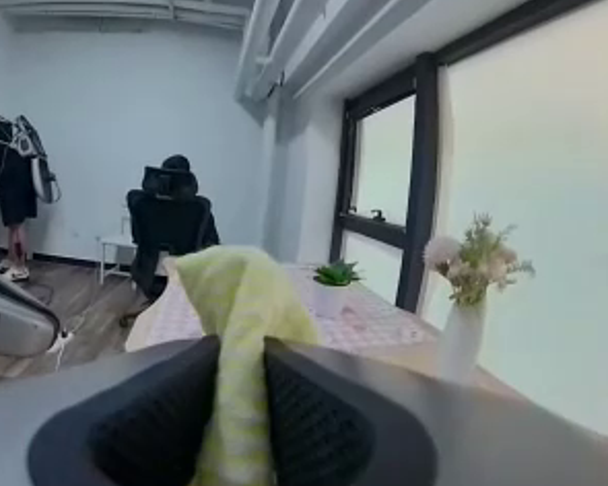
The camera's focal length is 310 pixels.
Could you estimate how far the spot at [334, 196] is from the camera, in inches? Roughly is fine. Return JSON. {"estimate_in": 96}
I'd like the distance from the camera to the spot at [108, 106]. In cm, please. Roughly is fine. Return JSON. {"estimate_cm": 271}
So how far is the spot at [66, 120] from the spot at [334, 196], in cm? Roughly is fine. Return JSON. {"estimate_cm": 297}
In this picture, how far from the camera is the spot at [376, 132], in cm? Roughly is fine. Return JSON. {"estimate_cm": 204}
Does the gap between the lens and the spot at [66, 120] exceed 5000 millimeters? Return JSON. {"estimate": false}
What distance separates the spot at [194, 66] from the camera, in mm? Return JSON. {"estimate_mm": 2892}
